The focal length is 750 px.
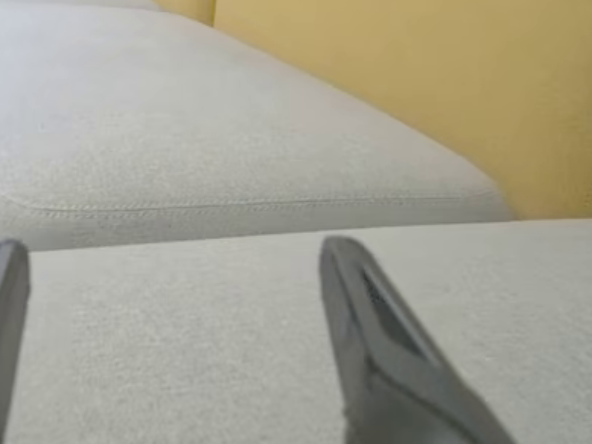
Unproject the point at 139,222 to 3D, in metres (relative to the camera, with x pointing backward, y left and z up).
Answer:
(-0.599, 0.129, 0.000)

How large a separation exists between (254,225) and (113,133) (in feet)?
0.551

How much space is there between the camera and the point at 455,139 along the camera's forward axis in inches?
37.09

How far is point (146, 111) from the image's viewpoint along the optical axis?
75.8cm

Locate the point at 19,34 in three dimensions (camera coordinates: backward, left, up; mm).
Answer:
(-1097, 428, 294)

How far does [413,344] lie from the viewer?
0.300 ft

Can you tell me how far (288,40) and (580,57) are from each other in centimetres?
64.2

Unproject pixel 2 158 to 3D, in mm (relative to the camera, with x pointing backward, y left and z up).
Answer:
(-642, 266, 58)

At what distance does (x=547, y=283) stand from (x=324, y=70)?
2.662ft

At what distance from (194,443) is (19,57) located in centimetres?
80.8

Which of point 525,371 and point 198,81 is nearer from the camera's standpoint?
point 525,371

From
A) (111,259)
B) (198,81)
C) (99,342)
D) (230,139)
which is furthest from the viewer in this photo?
(198,81)

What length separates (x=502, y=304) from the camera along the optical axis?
1.399ft

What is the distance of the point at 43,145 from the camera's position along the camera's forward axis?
2.167ft

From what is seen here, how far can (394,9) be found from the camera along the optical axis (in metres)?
1.051

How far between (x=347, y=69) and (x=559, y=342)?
0.817m

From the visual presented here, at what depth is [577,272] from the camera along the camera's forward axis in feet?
1.627

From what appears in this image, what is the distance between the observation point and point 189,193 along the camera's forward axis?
632mm

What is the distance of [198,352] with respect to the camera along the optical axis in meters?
0.330

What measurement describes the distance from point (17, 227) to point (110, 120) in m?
0.183

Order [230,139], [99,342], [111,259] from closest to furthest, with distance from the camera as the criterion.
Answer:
1. [99,342]
2. [111,259]
3. [230,139]
